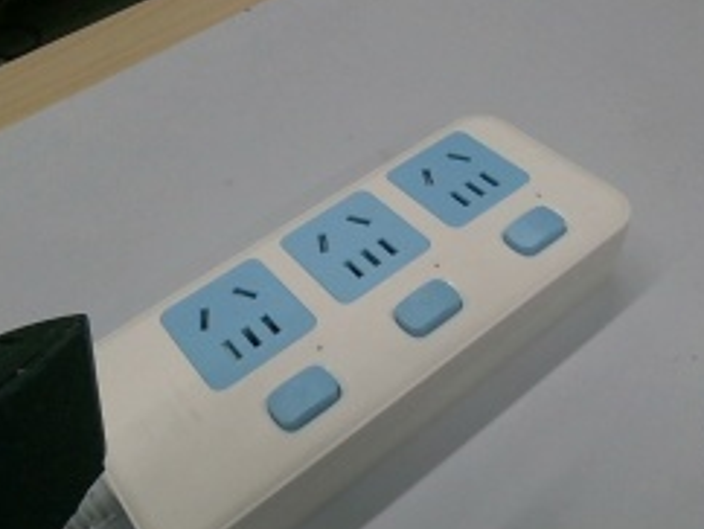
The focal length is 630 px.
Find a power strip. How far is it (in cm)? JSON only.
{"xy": [370, 321], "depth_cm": 17.2}
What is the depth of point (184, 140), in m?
0.271
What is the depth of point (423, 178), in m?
0.202
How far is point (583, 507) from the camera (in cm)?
16.7
